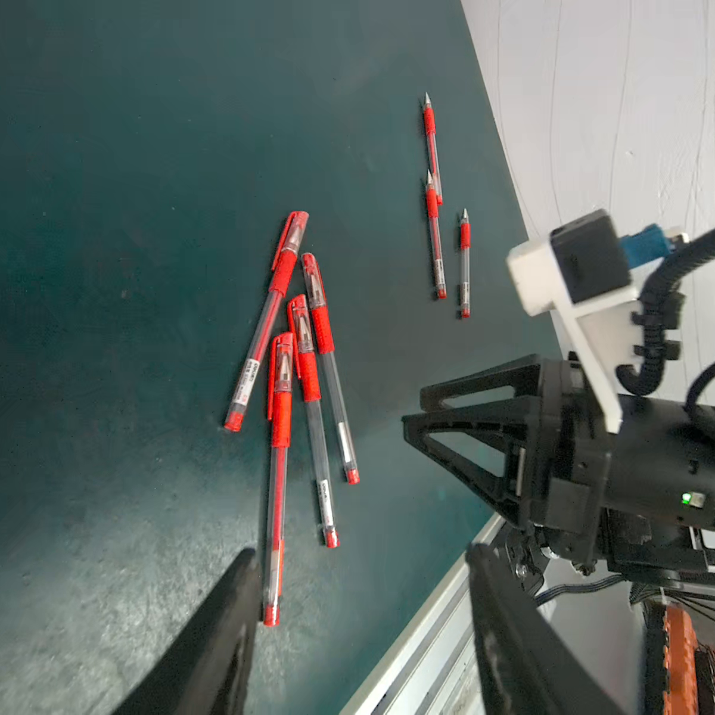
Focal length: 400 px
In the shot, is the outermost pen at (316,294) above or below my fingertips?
above

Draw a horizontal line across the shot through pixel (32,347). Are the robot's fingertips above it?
no

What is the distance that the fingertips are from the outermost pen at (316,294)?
193 mm

